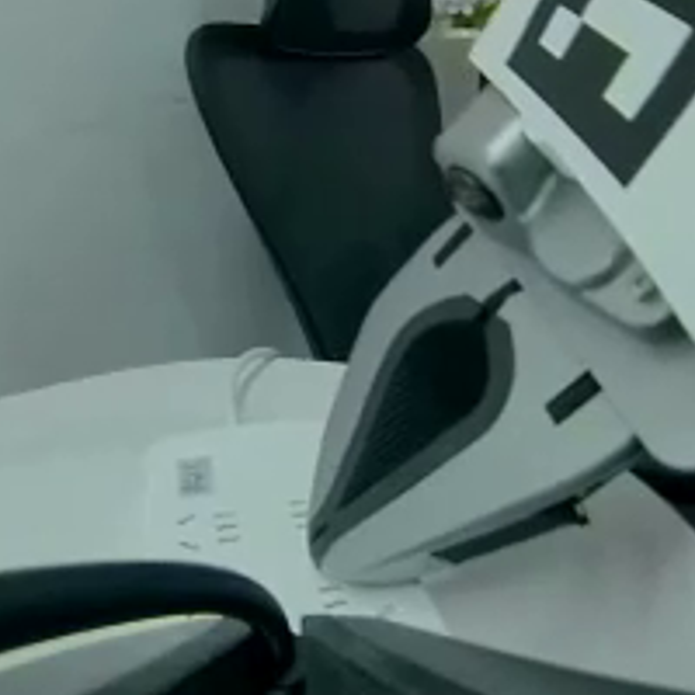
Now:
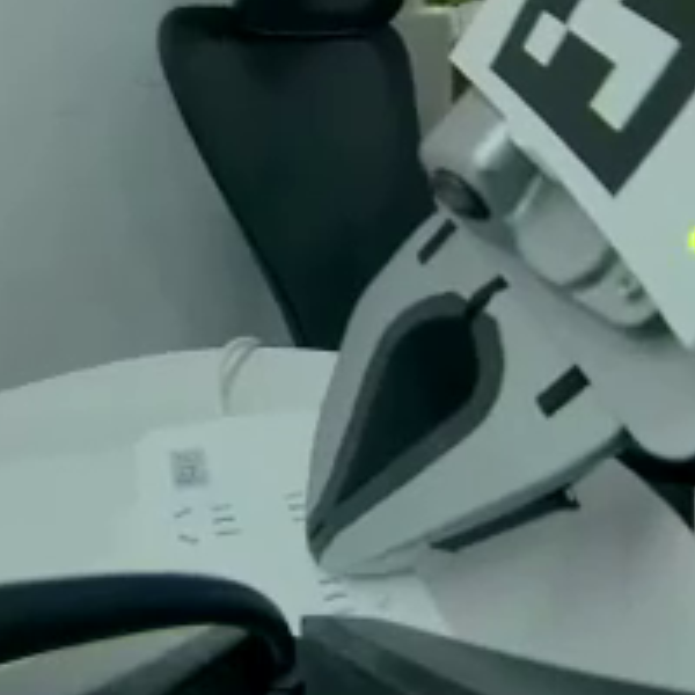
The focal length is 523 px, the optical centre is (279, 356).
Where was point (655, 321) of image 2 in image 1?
[668, 321]
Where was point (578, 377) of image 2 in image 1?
[590, 382]
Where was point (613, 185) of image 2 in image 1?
[624, 176]
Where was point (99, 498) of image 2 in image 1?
[103, 502]
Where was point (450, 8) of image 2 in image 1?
[475, 31]
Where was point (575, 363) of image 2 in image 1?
[587, 367]
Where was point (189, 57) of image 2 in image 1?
[216, 73]
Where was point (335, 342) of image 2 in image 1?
[348, 349]
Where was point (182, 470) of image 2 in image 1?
[188, 478]
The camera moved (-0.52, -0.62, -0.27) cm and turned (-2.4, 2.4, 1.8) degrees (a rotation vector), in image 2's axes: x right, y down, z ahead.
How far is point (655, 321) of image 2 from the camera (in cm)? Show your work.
In image 1: (668, 321)
Lens distortion: too large to triangulate
Estimated depth ~ 8.7 cm
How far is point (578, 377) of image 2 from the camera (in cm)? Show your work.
In image 1: (590, 382)
Lens distortion: too large to triangulate
Estimated depth ~ 10.5 cm
